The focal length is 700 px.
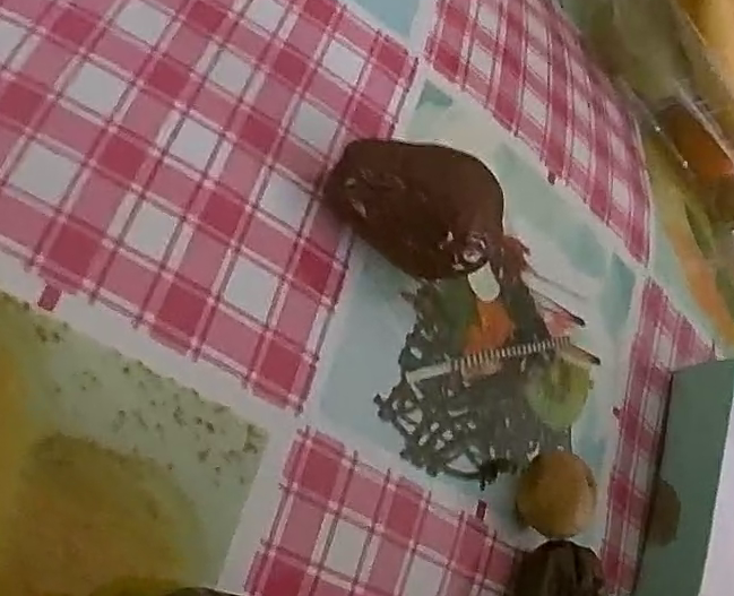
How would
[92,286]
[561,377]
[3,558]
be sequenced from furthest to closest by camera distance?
[561,377]
[92,286]
[3,558]

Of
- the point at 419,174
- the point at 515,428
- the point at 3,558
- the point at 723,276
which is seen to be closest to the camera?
the point at 3,558

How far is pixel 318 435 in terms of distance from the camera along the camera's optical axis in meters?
0.16

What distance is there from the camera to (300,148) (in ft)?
0.58

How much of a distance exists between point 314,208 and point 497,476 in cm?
8.9

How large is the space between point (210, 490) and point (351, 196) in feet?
0.25

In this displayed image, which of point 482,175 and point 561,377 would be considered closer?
point 482,175

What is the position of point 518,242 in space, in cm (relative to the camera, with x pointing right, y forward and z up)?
(4.9, 22.3, 1.9)

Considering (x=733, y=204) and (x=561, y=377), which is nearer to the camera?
(x=561, y=377)

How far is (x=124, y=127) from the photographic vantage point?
0.485 ft

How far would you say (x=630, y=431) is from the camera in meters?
0.24

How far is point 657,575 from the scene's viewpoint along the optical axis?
0.703ft

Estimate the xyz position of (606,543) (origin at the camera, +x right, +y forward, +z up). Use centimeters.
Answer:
(8.6, 21.9, -7.8)

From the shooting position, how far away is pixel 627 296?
10.14 inches

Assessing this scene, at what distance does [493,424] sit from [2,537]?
135 millimetres

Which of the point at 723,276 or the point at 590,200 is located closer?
the point at 590,200

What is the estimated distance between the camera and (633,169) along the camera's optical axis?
0.953 feet

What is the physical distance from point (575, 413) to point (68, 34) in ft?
0.61

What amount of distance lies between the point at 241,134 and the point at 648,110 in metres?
0.25

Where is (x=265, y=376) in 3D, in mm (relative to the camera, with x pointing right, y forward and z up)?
(-22, 152, -17)

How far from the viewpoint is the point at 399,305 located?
18.4cm

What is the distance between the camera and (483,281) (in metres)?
0.21

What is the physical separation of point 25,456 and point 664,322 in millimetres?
246
